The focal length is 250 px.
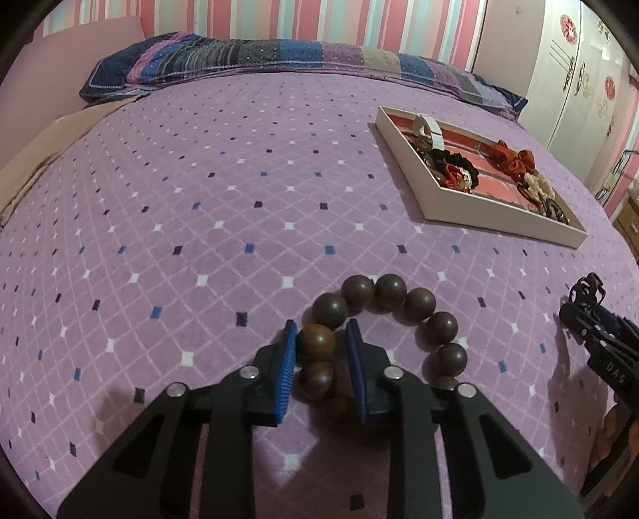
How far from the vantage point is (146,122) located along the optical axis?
34.5 cm

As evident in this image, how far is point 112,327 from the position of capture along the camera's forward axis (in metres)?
0.11

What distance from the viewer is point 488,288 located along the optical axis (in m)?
0.16

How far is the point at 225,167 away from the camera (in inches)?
9.03

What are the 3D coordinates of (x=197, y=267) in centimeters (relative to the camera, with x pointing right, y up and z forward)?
(-7.8, -0.4, 14.5)

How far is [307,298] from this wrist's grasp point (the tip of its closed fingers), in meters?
0.02

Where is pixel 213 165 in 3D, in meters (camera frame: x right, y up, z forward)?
(-0.114, 0.103, 0.231)

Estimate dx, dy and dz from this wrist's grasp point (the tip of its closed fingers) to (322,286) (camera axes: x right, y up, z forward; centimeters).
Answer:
(0.2, 2.0, 1.6)

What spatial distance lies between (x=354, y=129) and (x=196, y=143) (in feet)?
0.74

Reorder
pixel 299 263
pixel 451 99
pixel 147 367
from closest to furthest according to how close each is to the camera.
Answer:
pixel 147 367
pixel 299 263
pixel 451 99

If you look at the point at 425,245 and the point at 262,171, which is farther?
the point at 262,171

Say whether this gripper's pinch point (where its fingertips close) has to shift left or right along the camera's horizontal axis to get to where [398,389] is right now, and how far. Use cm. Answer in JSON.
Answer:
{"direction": "right", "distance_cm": 2.4}

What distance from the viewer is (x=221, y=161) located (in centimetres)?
23.8

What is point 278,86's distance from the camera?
0.51 meters

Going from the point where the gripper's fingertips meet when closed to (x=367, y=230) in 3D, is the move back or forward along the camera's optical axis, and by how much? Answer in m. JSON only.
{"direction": "forward", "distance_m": 0.054}

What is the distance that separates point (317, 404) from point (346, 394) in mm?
14

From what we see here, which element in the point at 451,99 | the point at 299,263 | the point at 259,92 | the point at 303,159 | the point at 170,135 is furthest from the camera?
the point at 451,99

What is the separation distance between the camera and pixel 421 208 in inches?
8.26

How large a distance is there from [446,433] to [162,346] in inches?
5.30

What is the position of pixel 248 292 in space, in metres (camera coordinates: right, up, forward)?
(-0.041, -0.017, 0.138)

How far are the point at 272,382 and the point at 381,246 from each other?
0.427ft

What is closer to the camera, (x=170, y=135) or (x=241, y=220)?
(x=241, y=220)

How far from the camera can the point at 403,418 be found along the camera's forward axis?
5.1cm

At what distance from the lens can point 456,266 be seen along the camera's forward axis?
169mm

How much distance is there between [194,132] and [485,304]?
16.17 inches

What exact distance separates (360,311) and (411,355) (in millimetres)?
39

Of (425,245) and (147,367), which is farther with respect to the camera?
(425,245)
